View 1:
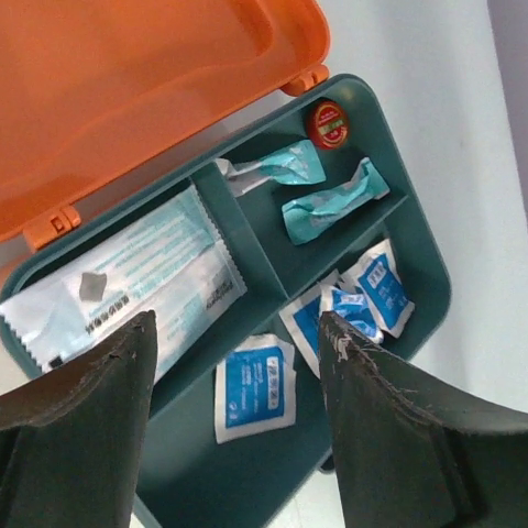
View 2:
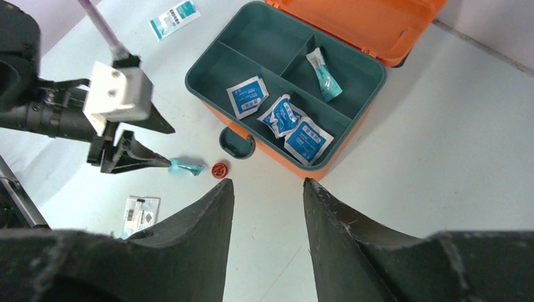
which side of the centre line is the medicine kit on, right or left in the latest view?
right
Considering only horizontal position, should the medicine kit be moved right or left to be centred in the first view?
right
